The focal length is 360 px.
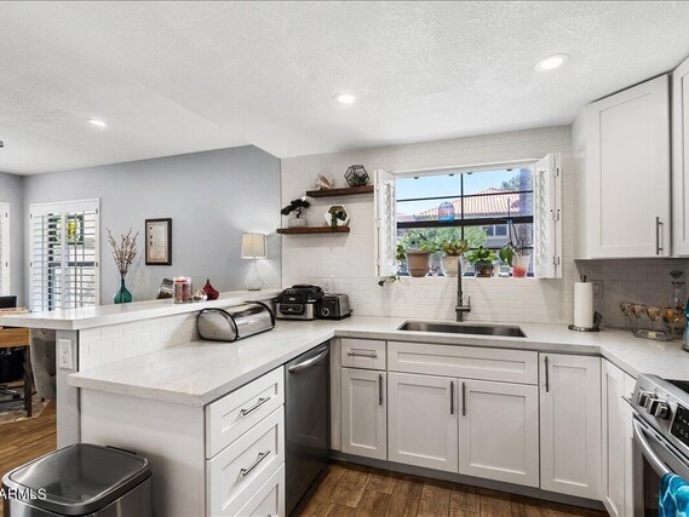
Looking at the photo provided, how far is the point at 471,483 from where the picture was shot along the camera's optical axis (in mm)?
2154

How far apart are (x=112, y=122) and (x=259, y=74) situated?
6.31 feet

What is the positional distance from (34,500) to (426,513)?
1744 mm

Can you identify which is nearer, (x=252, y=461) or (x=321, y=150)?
(x=252, y=461)

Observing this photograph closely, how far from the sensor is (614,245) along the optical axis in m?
2.07

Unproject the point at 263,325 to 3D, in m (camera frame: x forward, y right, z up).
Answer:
(2.36, -0.54, -0.44)

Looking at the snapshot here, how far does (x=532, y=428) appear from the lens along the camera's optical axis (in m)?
2.00

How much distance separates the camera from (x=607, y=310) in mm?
2446

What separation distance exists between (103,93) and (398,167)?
223 cm

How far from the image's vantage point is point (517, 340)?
203 centimetres

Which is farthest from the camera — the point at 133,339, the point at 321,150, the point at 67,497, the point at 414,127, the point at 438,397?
the point at 321,150

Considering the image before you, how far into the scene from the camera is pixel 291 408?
186 cm

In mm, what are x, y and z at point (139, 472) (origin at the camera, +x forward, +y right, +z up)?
(1217, -695, -728)

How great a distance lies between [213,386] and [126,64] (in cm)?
161

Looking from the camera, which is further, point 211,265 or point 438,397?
point 211,265

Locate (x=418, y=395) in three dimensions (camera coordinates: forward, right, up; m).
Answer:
(2.21, 0.46, -0.85)

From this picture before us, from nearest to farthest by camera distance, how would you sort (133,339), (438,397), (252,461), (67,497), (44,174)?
1. (67,497)
2. (252,461)
3. (133,339)
4. (438,397)
5. (44,174)

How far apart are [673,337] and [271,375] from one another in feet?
7.45

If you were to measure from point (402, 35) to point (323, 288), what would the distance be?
82.8 inches

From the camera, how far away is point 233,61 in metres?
1.74

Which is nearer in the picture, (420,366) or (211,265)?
(420,366)

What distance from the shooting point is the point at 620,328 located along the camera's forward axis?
238 centimetres

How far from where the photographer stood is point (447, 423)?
2151 millimetres
